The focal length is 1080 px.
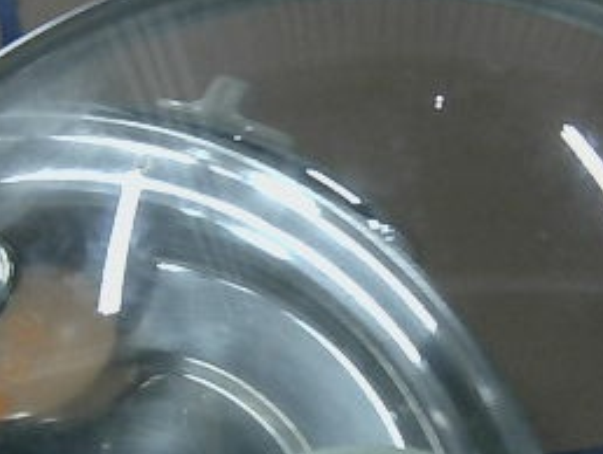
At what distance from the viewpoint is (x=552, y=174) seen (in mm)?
369

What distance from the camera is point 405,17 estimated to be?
334 millimetres

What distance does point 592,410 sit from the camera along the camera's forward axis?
0.36m

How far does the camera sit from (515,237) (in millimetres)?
370

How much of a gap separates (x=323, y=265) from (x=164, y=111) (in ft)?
0.17

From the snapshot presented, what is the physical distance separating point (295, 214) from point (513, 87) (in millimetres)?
142

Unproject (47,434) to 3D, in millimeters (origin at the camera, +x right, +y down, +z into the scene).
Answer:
(-60, 49, 251)

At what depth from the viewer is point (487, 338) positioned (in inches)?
14.44

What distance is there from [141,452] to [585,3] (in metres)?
0.14

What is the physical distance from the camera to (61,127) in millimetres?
223

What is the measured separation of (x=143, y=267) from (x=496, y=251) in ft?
0.53

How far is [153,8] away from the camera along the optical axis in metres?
0.22

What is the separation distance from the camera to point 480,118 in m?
0.36

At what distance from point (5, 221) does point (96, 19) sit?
4.7cm

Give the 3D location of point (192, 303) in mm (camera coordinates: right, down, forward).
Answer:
(-25, 18, 252)

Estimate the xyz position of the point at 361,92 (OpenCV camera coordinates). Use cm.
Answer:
(1.9, -4.3, 35.8)

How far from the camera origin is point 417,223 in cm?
37.3
